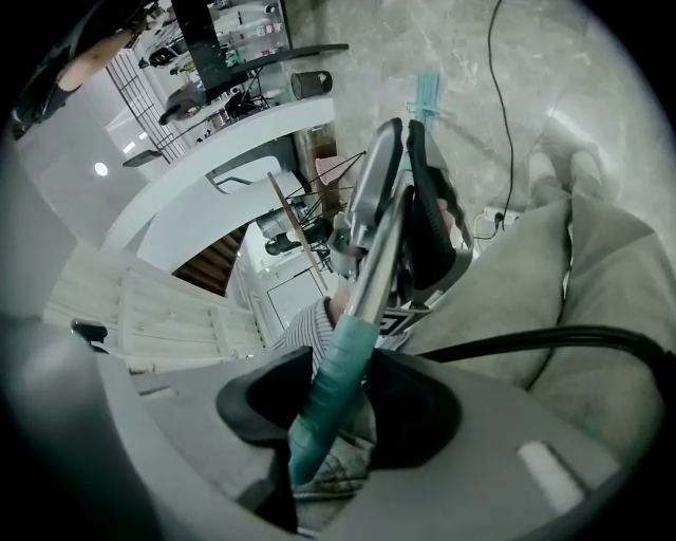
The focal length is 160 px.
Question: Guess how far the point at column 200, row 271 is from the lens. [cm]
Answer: About 234.2 cm

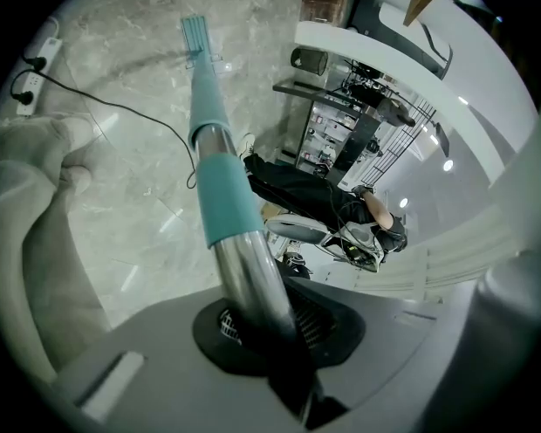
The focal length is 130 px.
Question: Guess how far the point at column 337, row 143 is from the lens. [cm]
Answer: About 109.0 cm

